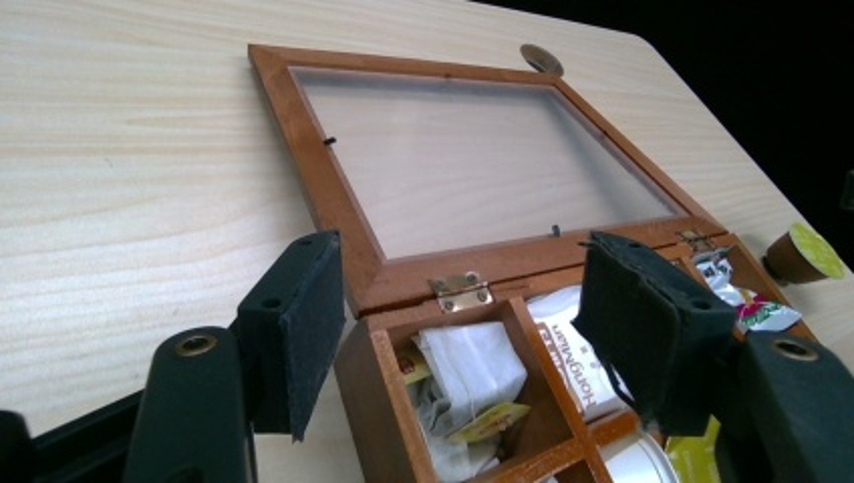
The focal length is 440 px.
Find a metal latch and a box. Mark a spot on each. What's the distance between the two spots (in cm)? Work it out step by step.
Metal latch: at (460, 290), depth ≈ 17.3 cm
Box: at (466, 170), depth ≈ 29.3 cm
Gap in the image plane ≈ 6.9 cm
Depth gap = 29.3 - 17.3 = 12.0 cm
Distance = sqrt(gap in the image plane^2 + depth gap^2) = sqrt(6.9^2 + 12.0^2) = 13.8 cm
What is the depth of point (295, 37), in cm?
30.0
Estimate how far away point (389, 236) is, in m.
0.24
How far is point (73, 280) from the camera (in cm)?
16.8
